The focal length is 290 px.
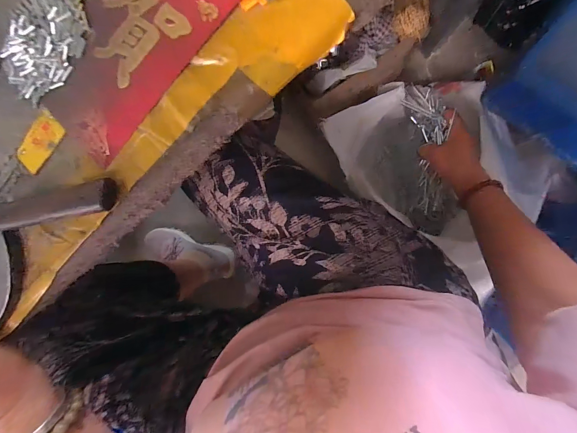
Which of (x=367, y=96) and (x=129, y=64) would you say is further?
(x=367, y=96)

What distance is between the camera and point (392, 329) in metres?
0.254

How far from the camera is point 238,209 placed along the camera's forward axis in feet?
1.076

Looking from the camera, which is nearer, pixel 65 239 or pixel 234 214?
pixel 65 239

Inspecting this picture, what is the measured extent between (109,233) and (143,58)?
0.415 ft

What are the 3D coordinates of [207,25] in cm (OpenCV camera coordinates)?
(-5.2, -12.4, 18.3)

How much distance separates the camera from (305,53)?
7.11 inches

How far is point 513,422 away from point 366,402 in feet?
0.256

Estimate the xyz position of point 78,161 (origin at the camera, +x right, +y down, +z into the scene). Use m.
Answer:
(-0.156, -0.041, 0.212)

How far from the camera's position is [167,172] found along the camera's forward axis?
200 millimetres

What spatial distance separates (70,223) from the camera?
21.5cm

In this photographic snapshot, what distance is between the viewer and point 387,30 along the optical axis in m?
0.447

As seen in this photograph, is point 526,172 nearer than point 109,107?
No

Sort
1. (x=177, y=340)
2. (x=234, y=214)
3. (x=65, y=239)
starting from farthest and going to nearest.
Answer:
(x=177, y=340), (x=234, y=214), (x=65, y=239)

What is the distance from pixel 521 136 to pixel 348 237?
46.2cm

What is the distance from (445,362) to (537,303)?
19.8 centimetres

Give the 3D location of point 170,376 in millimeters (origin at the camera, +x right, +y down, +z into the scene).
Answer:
(-155, 209, 383)

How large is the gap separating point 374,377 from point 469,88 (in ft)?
2.020

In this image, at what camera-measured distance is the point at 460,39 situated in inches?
25.60

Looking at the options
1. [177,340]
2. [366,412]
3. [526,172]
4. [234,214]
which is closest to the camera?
[366,412]

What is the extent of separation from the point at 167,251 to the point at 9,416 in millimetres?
541

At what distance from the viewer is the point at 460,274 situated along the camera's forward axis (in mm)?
367

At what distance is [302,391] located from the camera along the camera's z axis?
22.2cm
